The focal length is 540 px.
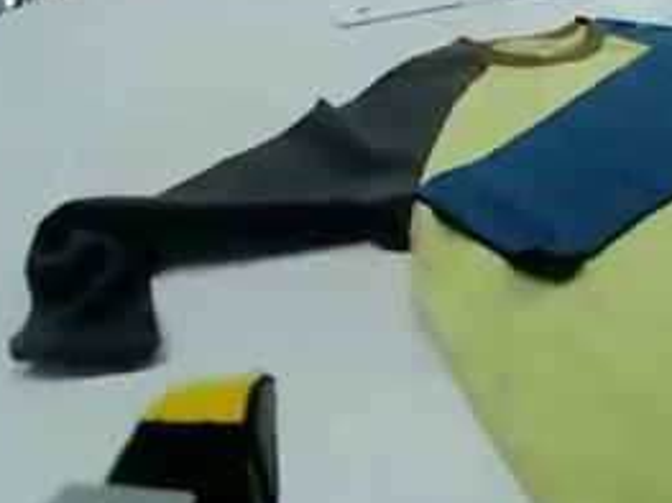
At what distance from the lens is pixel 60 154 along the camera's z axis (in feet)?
1.322

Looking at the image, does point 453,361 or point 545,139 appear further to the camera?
point 545,139

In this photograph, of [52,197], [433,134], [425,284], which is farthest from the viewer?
[52,197]

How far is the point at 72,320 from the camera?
0.263m

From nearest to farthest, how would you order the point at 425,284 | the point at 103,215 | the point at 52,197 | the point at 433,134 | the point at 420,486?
1. the point at 420,486
2. the point at 425,284
3. the point at 103,215
4. the point at 433,134
5. the point at 52,197

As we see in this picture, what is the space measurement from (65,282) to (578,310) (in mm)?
256

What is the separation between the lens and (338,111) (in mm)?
361

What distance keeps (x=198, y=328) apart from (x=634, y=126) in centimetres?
27.7

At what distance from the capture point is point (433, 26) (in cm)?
45.6

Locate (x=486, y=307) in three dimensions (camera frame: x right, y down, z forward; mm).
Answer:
(63, 25, 224)

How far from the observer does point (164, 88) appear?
1.489 feet

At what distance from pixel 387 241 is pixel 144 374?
13.7cm

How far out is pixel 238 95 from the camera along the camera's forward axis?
0.415 meters

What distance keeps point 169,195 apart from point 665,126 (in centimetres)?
31.6

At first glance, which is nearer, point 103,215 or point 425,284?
point 425,284

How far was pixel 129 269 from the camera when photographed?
27.1 centimetres

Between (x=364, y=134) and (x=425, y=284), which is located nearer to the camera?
(x=425, y=284)

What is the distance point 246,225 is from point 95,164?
17.6cm

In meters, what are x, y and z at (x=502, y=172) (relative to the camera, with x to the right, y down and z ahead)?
(0.090, -0.043, 0.281)

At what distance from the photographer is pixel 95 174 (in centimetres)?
36.7

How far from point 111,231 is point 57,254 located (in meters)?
0.036

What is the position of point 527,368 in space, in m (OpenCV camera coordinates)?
(0.072, 0.048, 0.199)

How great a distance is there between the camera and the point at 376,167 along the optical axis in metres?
0.309
